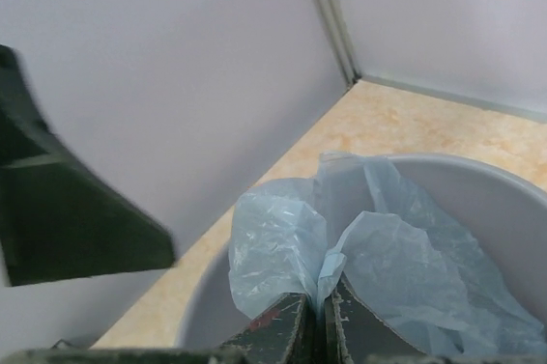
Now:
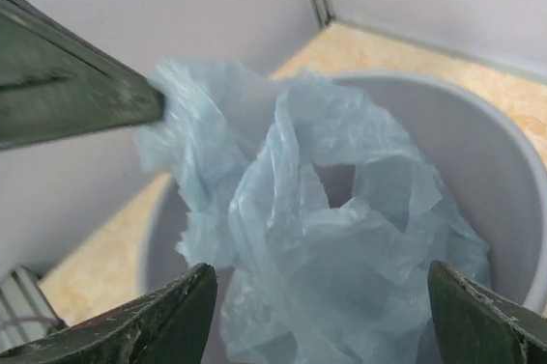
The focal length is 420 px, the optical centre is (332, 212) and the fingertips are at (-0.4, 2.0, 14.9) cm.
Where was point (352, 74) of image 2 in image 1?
[392, 157]
